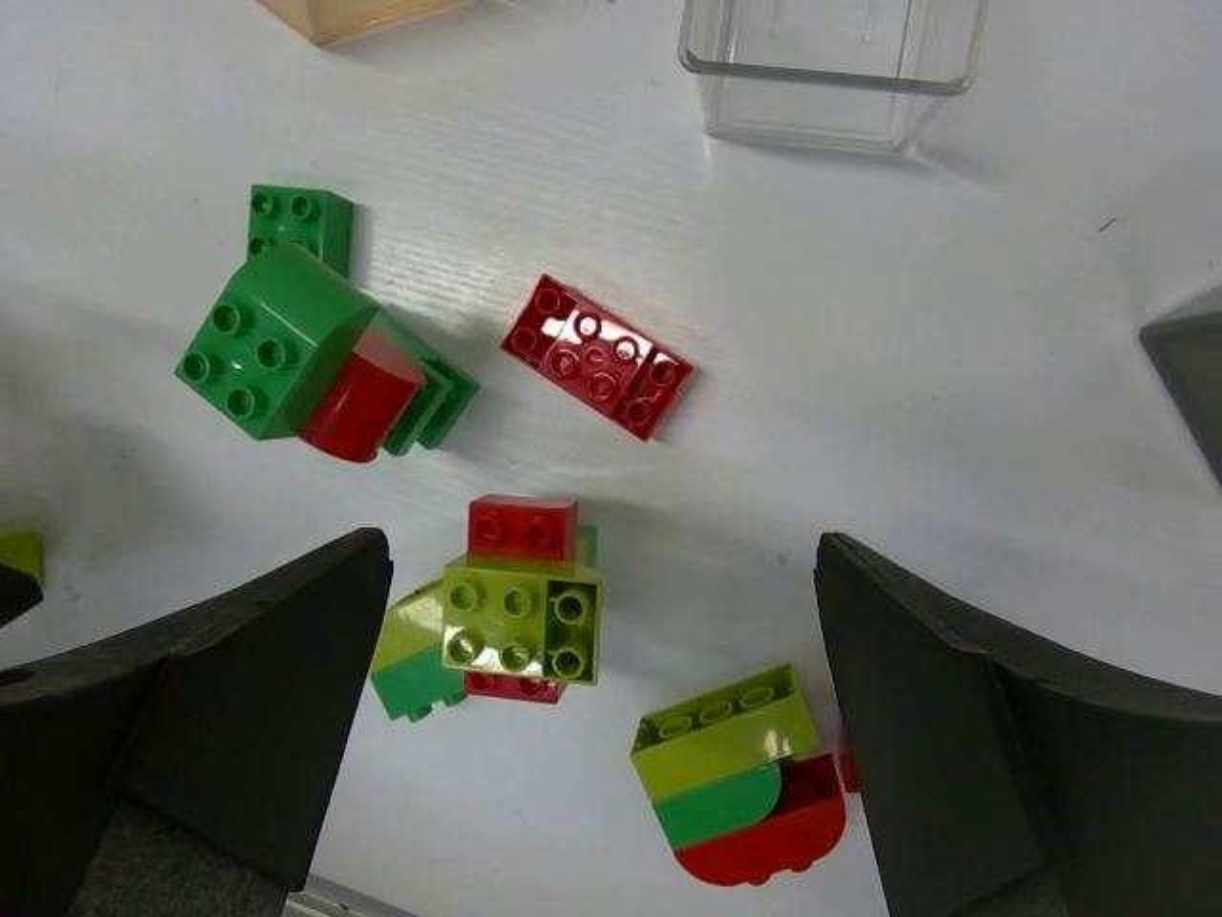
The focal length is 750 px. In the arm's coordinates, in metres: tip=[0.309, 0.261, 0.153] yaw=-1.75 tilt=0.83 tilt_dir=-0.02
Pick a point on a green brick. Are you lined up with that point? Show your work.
Green brick: pixel (270, 352)
Spot straight below the gripper: (678, 484)
Gap right in the picture ≈ -0.098 m
Gap up in the picture ≈ 0.043 m
Picture right, in the arm's axes = (cos(yaw), sin(yaw)) = (cos(-1.75), sin(-1.75)) = (-0.178, -0.984)
Picture up, in the arm's axes = (-sin(yaw), cos(yaw)) = (0.984, -0.178)
Move = gap right · picture right + gap up · picture up = -0.098 · (-0.178, -0.984) + 0.043 · (0.984, -0.178) = (0.060, 0.089) m
Target = tip + move = (0.309, 0.261) + (0.060, 0.089) = (0.369, 0.350) m
Distance to move = √(0.060² + 0.089²) = 0.107 m
Lined up (within 0.02 m)? 0.107 ≥ 0.02, so no
